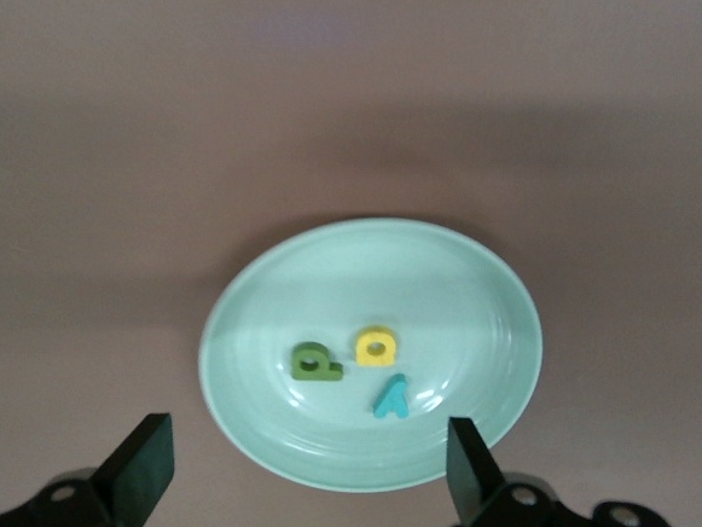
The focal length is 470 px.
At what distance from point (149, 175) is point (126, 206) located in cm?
2.2

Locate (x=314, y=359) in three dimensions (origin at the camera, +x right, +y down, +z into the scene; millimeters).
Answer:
(-23, 60, 293)

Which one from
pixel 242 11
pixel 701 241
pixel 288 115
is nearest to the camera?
pixel 242 11

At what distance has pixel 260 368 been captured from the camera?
291 mm

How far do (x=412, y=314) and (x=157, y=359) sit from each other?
16.1 cm

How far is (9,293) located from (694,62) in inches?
15.24

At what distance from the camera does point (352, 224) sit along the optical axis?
230 mm

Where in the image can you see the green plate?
(475, 279)

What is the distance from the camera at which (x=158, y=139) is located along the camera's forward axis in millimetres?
231

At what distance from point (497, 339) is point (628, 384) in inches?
4.55

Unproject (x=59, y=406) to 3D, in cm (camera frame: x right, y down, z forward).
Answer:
(-19.2, 9.4, 30.3)

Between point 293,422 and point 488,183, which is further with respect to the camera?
point 293,422

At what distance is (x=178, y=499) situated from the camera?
35.0 centimetres

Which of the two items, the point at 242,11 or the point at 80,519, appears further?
the point at 242,11

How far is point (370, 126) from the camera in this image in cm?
23.5

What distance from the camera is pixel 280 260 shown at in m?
0.250

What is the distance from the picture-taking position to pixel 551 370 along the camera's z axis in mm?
314

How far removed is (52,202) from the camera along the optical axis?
0.242 metres
